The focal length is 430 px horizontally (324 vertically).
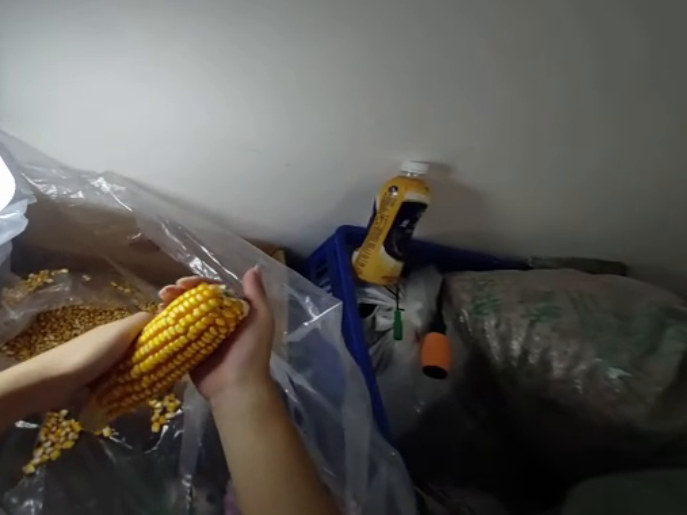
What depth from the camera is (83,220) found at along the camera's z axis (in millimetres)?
536

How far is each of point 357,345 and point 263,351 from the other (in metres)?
0.24

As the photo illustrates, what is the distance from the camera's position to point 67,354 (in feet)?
0.83

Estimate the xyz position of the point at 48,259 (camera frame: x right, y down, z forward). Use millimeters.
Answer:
(-485, 16, 621)

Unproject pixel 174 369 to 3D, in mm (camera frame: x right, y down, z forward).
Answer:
(-112, 100, 285)

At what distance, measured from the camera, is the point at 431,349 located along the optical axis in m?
0.58

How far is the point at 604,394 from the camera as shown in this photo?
55.6 cm

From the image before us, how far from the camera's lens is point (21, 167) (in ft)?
1.53

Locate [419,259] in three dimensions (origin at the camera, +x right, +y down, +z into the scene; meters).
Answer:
(0.113, -0.002, 0.774)

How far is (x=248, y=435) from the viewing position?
0.932 feet

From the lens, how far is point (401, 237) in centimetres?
61.3

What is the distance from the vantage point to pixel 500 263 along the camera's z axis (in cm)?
81.3

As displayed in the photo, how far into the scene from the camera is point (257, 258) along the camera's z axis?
511 millimetres

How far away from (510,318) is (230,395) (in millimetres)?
440
